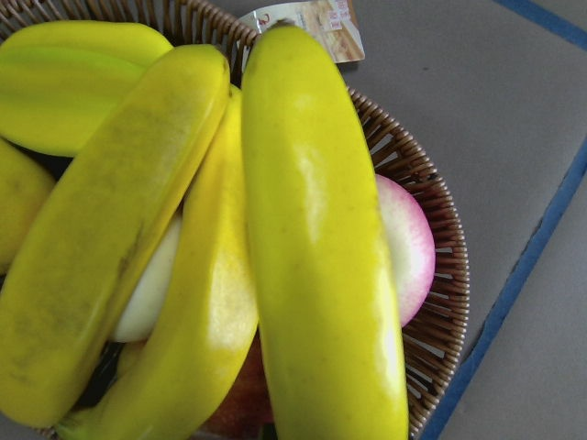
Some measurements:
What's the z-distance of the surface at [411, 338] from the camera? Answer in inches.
Maybe 9.1 inches.

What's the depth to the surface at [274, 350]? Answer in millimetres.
It's 120 millimetres away.

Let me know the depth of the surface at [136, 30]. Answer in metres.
About 0.200 metres from the camera.

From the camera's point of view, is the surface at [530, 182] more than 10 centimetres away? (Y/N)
Y

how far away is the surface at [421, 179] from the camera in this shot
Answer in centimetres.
21.6 centimetres or so.

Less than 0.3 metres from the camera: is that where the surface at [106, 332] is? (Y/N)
Y

